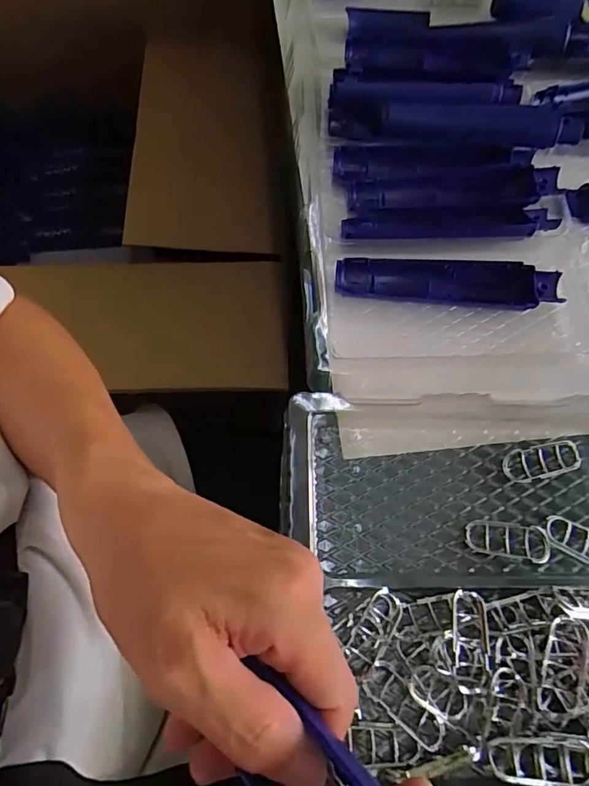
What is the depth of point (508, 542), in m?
0.31
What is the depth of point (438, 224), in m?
0.38
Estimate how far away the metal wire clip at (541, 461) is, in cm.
33.0
